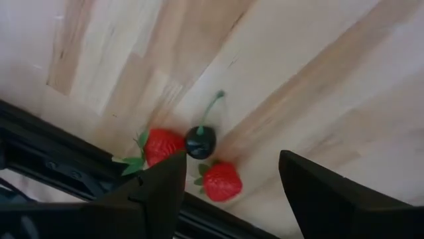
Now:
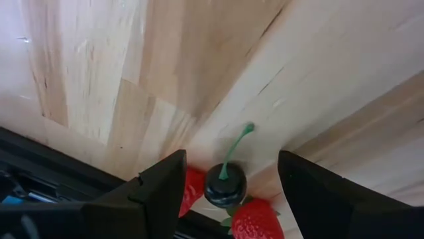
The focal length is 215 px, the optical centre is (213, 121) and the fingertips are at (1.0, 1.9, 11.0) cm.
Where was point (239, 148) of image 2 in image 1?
[211, 112]
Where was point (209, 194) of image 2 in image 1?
[188, 147]
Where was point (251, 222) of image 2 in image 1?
[219, 176]
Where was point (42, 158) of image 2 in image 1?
[34, 127]
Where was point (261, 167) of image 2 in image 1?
[227, 130]
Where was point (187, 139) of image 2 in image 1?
[173, 105]
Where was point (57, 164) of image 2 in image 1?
[48, 133]
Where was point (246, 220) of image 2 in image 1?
[215, 175]
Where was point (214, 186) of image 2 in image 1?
[193, 139]
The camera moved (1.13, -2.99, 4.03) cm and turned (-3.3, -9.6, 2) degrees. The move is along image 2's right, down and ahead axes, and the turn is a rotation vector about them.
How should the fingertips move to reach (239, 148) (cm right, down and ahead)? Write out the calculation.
Same point in image 1: (211, 112)
Lens distortion: small
With the camera's turn undone = (211, 112) rotated by (3.3, 9.6, -2) degrees = (247, 99)
Disparity in y = 99 - 148 = -49 px
Pixels from centre = 99 - 121 = -22 px
Depth = (focal length * move down - pixels from centre * move ahead) / disparity = (215 * (-2.99) - (-22) * 4.03) / (-49) = (-642.85 - (-88.66)) / (-49) = -554.19 / (-49) = 11.3 cm
Right of the camera = (x - centre x) * depth / focal length = (239 - 213) * 11.3 / 215 = 1.4 cm
Down from the camera = (y - centre y) * depth / focal length = (148 - 121) * 11.3 / 215 = 1.4 cm
Offset = (right, down, depth) - fingertips = (1.4, 1.4, 11.3) - (1.0, 1.9, 11.0) = (0.4, -0.5, 0.3) cm
Between the fingers? yes
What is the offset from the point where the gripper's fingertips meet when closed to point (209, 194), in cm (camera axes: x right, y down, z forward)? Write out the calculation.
Same point in image 1: (188, 147)
Lens distortion: small
With the camera's turn undone = (188, 147) rotated by (3.3, 9.6, -2) degrees = (225, 135)
Disparity in y = 135 - 194 = -59 px
Pixels from centre = 135 - 121 = 14 px
Depth = (focal length * move down - pixels from centre * move ahead) / disparity = (215 * (-2.99) - 14 * 4.03) / (-59) = (-642.85 - 56.42) / (-59) = -699.27 / (-59) = 11.9 cm
Right of the camera = (x - centre x) * depth / focal length = (209 - 213) * 11.9 / 215 = -0.2 cm
Down from the camera = (y - centre y) * depth / focal length = (194 - 121) * 11.9 / 215 = 4.0 cm
Offset = (right, down, depth) - fingertips = (-0.2, 4.0, 11.9) - (1.0, 1.9, 11.0) = (-1.2, 2.1, 0.9) cm
Between the fingers? no
